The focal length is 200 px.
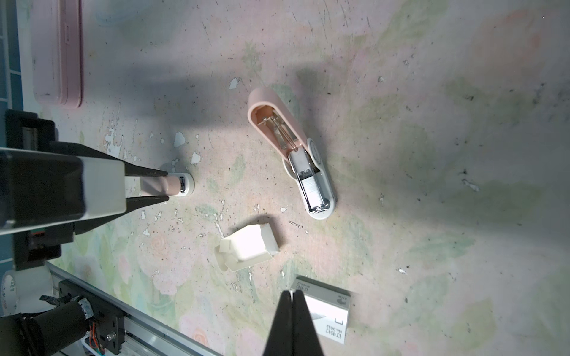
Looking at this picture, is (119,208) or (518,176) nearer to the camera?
(119,208)

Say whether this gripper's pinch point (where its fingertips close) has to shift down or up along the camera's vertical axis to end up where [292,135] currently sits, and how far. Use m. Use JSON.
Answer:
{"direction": "up", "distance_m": 0.089}

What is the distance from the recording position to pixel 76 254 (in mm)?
383

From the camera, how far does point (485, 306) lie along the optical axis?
5.72 inches

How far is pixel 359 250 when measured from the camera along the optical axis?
0.581 feet

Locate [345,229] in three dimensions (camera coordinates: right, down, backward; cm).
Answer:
(5.0, 3.6, -18.1)

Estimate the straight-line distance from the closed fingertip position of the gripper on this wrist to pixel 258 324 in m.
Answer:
0.167

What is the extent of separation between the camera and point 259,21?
0.200m

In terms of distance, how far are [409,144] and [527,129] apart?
0.067 meters

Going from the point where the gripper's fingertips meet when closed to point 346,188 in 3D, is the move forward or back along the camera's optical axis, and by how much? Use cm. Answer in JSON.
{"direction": "forward", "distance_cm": 8.4}

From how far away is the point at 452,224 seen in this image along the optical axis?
150 millimetres

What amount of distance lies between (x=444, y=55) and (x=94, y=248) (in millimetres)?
540

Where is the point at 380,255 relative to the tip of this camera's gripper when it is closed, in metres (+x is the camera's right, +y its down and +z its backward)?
(0.078, 0.005, -0.077)

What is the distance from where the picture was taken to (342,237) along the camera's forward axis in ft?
0.599

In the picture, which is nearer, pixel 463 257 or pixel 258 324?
pixel 463 257

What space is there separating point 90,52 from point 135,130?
6.28 inches

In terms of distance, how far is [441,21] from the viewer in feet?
0.474

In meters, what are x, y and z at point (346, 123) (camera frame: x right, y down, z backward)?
(0.049, -0.051, -0.174)

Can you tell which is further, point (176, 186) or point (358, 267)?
point (176, 186)

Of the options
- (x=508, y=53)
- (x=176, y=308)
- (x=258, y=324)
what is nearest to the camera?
(x=508, y=53)

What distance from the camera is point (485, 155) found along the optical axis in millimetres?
140

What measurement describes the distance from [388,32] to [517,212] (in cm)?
15.2

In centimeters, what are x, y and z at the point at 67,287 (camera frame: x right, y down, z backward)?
(-42.6, 18.0, -38.3)

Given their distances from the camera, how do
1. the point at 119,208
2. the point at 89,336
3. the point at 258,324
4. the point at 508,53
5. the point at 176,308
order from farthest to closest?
the point at 89,336
the point at 176,308
the point at 258,324
the point at 508,53
the point at 119,208

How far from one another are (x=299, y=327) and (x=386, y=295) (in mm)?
135

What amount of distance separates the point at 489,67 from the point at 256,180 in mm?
200

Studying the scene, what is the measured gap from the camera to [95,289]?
36.4 cm
